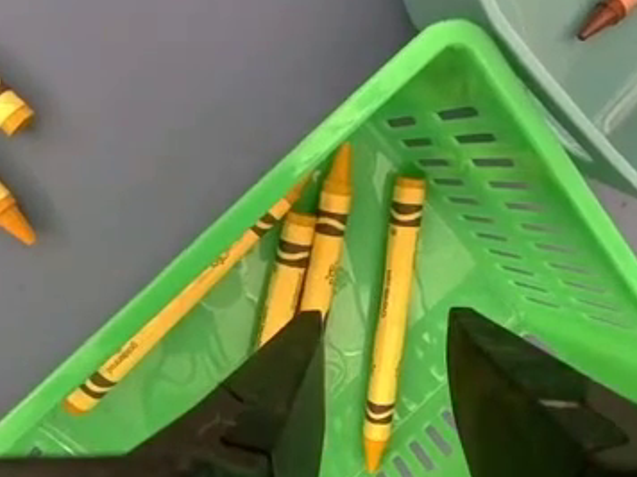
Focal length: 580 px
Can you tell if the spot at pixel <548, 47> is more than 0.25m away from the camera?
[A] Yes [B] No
[B] No
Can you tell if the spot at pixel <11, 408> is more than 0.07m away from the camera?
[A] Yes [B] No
[A] Yes
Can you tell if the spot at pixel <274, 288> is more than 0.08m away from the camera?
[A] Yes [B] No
[A] Yes
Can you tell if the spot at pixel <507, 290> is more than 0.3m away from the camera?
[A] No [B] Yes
[A] No
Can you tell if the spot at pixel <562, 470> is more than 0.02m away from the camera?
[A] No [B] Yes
[B] Yes
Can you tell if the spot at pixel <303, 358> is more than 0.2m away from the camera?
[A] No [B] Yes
[A] No
